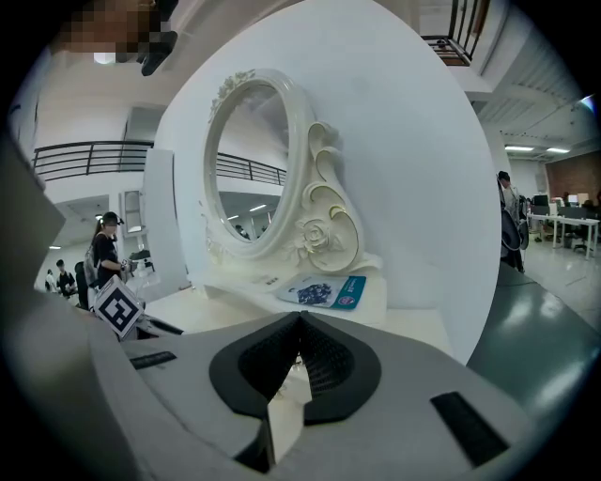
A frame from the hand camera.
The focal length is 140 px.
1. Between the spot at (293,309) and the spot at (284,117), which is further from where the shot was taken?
The spot at (284,117)
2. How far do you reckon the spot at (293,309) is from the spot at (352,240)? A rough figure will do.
0.16m
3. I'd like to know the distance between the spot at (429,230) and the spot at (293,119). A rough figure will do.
0.37m
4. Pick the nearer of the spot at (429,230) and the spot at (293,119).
The spot at (429,230)
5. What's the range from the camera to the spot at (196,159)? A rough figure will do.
0.65m
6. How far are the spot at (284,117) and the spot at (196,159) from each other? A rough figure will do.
0.67m
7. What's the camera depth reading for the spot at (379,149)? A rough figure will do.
0.24m
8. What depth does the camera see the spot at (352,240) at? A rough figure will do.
0.25m
